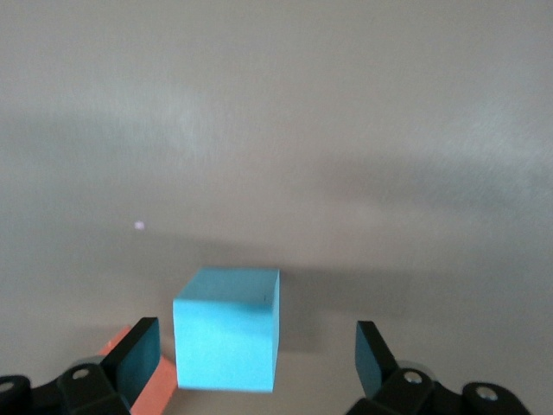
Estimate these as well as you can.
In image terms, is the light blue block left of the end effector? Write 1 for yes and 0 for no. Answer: 1
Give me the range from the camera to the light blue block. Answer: 0.204 m
